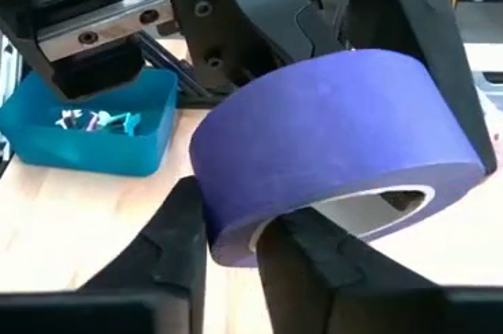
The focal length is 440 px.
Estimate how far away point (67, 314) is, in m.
0.035
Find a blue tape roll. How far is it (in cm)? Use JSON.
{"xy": [337, 132], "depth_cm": 8.0}
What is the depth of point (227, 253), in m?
0.099
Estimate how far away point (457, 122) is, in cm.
9.1
